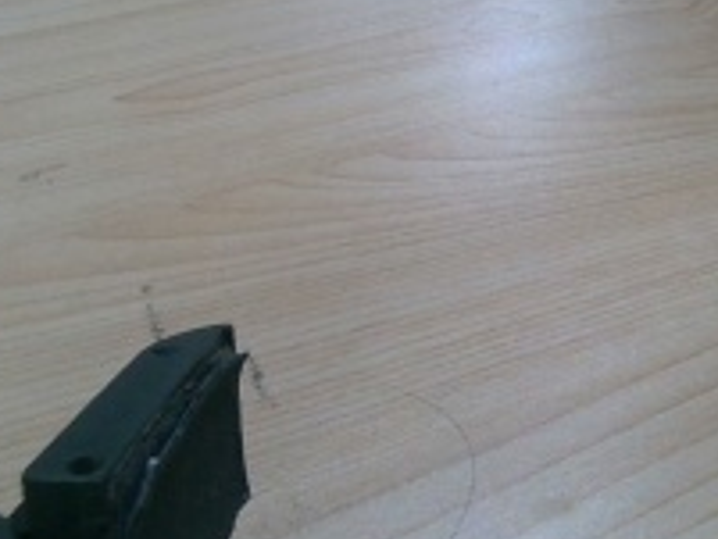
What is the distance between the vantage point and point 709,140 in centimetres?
25.6

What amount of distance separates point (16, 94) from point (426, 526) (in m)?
0.194

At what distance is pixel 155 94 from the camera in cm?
26.6

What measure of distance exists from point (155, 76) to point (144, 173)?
4.7 cm

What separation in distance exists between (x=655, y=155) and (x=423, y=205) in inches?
3.22

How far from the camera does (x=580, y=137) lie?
256 mm

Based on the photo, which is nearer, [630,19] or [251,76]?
[251,76]

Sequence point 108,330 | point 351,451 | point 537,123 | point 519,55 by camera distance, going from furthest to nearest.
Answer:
point 519,55
point 537,123
point 108,330
point 351,451

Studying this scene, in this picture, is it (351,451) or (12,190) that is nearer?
(351,451)

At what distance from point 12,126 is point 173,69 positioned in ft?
0.179

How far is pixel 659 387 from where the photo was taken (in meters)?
0.194

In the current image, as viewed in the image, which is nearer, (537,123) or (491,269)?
(491,269)

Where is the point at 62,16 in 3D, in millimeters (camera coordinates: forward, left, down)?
(294, 105, -90)

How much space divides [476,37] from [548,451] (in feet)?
0.551

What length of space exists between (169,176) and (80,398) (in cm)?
7.8

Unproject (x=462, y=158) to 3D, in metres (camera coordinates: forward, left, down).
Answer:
(0.248, -0.033, -0.035)

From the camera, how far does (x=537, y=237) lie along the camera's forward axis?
227 mm

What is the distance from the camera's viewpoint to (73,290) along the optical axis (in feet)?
0.701

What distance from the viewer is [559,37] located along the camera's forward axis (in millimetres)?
291

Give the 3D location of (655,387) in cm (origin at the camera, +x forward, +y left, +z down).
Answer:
(19.4, -7.7, 3.1)

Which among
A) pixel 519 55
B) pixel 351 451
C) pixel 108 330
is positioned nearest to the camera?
pixel 351 451

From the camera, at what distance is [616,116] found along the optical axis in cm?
26.3

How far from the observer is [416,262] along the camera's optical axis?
0.221 m
